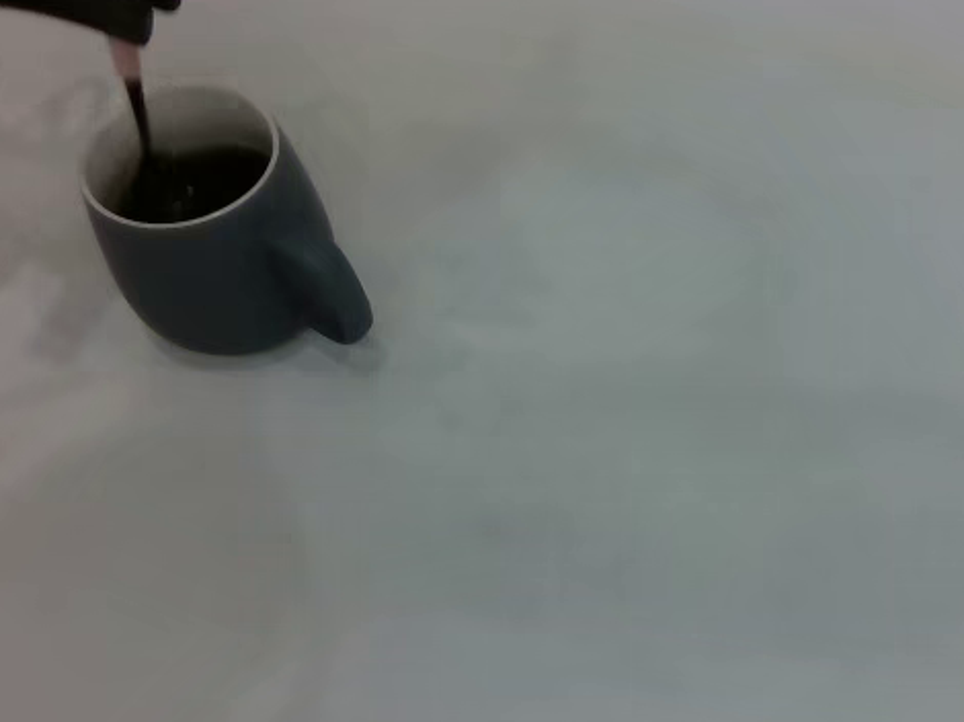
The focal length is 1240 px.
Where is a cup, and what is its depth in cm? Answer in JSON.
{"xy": [212, 265], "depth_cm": 52.0}
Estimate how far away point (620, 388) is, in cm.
56.1
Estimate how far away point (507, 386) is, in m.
0.561
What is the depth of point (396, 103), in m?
0.641
